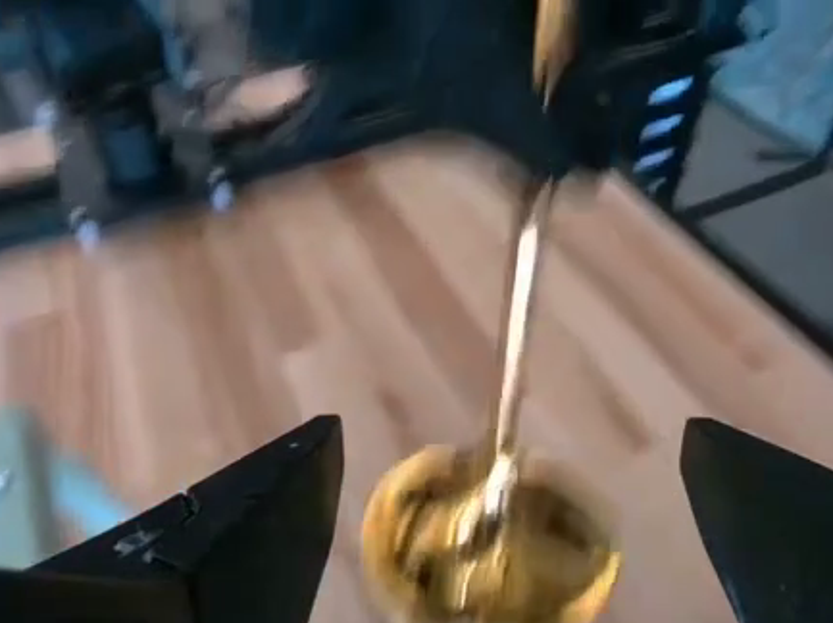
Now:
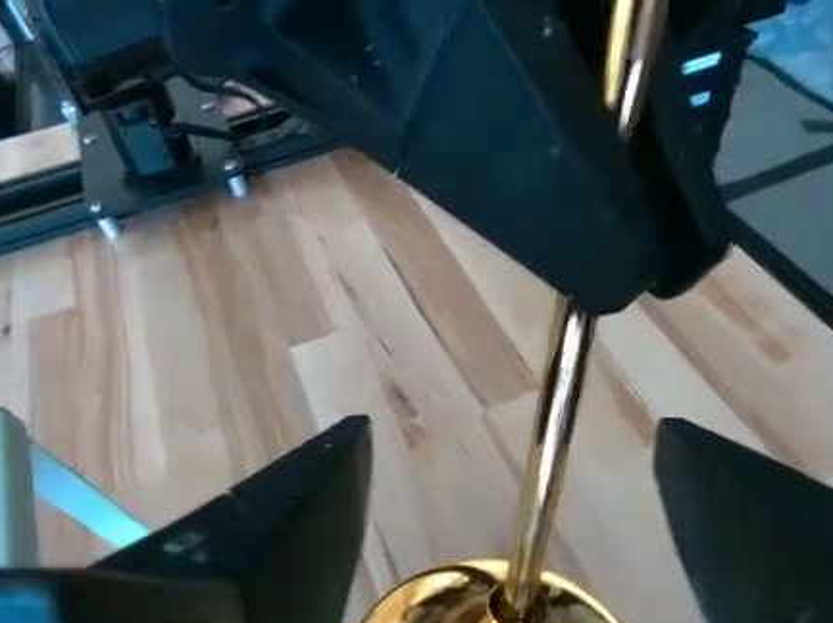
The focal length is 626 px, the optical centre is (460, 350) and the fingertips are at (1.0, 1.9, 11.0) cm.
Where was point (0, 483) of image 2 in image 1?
[23, 488]
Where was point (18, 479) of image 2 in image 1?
[40, 484]
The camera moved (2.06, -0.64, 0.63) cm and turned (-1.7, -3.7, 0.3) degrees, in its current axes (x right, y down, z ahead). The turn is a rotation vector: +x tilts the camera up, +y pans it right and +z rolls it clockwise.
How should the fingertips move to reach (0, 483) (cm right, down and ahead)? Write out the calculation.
Same point in image 1: (23, 488)
Lens distortion: small
Corrected for the turn = (23, 488) rotated by (1.7, 3.7, -0.3) degrees = (84, 465)
Disparity in x = 84 − 0 = 84 px
Pixels from centre = 84 − 460 = -376 px
Depth = (focal length × move right − pixels from centre × move ahead) / disparity = (626 × 2.06 − (-376) × 0.63) / 84 = (1289.56 − (-236.88)) / 84 = 1526.44 / 84 = 18.2 cm
Right of the camera = (x − centre x) × depth / focal length = (0 − 460) × 18.2 / 626 = -13.4 cm
Down from the camera = (y − centre y) × depth / focal length = (483 − 350) × 18.2 / 626 = 3.9 cm
Offset = (right, down, depth) − fingertips = (-13.4, 3.9, 18.2) − (1.0, 1.9, 11.0) = (-14.4, 2.0, 7.2) cm
Is that point where the fingertips would close? no
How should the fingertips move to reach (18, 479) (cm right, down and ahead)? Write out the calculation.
Same point in image 1: (40, 484)
Lens distortion: small
Corrected for the turn = (40, 484) rotated by (1.7, 3.7, -0.3) degrees = (99, 462)
Disparity in x = 99 − 18 = 81 px
Pixels from centre = 99 − 460 = -361 px
Depth = (focal length × move right − pixels from centre × move ahead) / disparity = (626 × 2.06 − (-361) × 0.63) / 81 = (1289.56 − (-227.43)) / 81 = 1516.99 / 81 = 18.7 cm
Right of the camera ≈ -13.3 cm
Down from the camera ≈ 4.0 cm
Offset = (right, down, depth) − fingertips = (-13.3, 4.0, 18.7) − (1.0, 1.9, 11.0) = (-14.3, 2.1, 7.7) cm
Is that point where the fingertips would close? no
